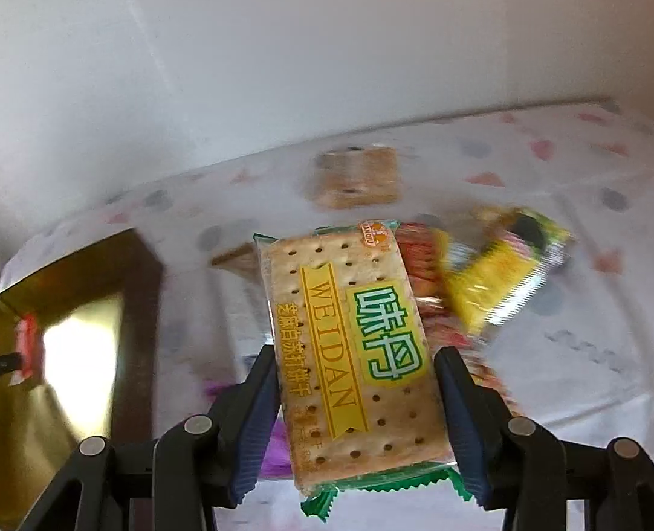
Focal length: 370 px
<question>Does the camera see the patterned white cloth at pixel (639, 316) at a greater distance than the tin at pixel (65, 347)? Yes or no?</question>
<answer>no</answer>
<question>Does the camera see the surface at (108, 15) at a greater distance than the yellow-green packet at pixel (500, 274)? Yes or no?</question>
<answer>yes</answer>
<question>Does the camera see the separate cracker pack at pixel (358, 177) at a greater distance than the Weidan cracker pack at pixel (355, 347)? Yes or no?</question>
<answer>yes</answer>
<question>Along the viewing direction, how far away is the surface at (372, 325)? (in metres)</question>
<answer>0.113 m</answer>
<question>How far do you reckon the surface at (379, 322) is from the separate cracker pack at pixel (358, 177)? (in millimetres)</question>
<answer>221 mm</answer>
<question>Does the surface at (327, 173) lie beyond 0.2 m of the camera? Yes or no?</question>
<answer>yes</answer>
